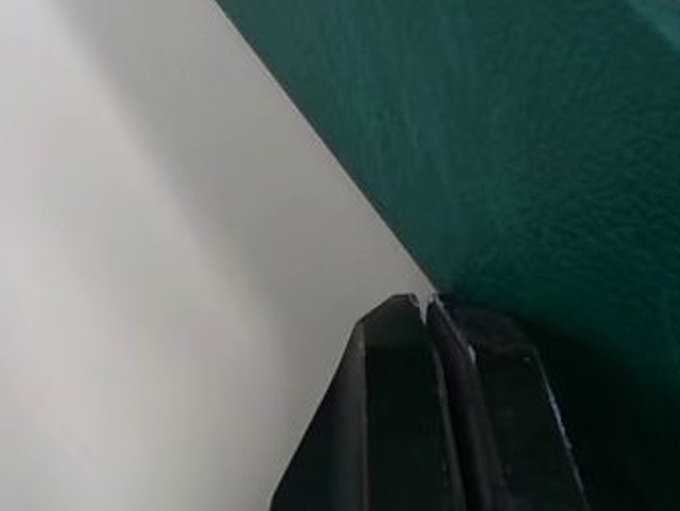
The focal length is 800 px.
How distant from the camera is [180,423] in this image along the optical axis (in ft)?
0.307

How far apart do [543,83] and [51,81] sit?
0.258 ft

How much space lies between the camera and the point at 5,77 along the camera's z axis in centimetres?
11.7

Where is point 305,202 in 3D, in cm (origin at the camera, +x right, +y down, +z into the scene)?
(-0.5, -0.7, 10.8)

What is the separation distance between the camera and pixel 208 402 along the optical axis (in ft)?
0.311

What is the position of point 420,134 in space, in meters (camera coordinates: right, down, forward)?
(0.009, -0.014, 0.090)

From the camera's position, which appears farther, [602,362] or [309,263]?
[309,263]

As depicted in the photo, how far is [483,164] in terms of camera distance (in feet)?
0.255

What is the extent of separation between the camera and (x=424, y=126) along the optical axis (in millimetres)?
87

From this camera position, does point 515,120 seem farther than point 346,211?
No

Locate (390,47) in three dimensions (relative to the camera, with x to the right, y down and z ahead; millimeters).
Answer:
(6, -23, 87)

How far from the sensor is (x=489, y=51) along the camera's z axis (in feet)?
0.230

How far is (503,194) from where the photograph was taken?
0.252 feet

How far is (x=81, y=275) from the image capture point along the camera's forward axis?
0.335 ft

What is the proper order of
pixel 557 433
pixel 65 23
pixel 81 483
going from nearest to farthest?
pixel 557 433 → pixel 81 483 → pixel 65 23

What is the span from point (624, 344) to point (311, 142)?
0.058m

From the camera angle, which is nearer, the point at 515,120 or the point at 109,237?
the point at 515,120

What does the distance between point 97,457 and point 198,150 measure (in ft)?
0.143

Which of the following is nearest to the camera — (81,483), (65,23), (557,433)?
(557,433)

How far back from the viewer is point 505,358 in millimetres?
72

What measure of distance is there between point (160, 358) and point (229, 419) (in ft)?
0.038

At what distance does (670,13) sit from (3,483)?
0.081m

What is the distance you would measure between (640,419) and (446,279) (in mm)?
33
